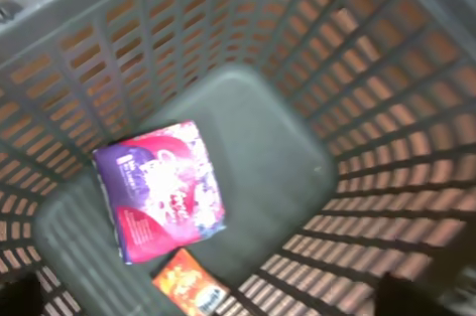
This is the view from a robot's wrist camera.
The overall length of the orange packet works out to 74 millimetres.
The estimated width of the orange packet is 47 millimetres.
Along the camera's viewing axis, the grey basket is 225 millimetres out.
